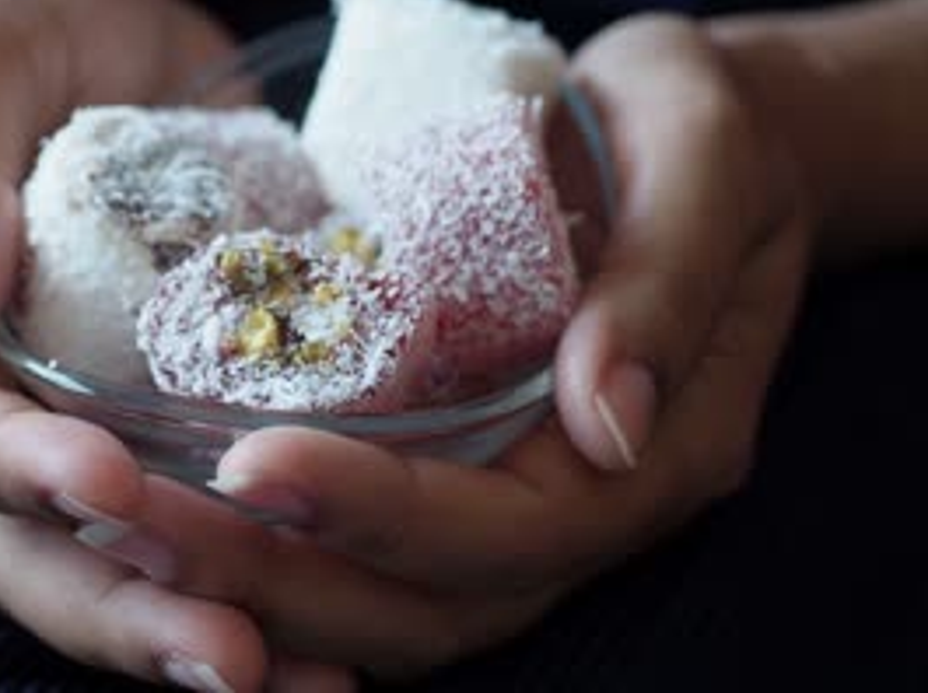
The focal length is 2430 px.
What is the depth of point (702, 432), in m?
0.458
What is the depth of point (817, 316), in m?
0.516
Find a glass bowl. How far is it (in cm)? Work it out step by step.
Pixel: (218, 425)
Endpoints: (43, 404), (611, 180)
Apparent span = √((611 − 43)² + (404 − 180)²) = 611 px
True span ≈ 10.5 cm
Distance from the camera = focal length × true span ÷ apparent span = 2430 × 10.5 ÷ 611 = 41.8 cm
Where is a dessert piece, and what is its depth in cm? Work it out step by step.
Pixel: (145, 218)
Endpoints: (19, 316), (274, 117)
Apparent span = √((274 − 19)² + (316 − 117)²) = 323 px
True span ≈ 5.8 cm
Distance from the camera = focal length × true span ÷ apparent span = 2430 × 5.8 ÷ 323 = 43.6 cm
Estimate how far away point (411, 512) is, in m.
0.410
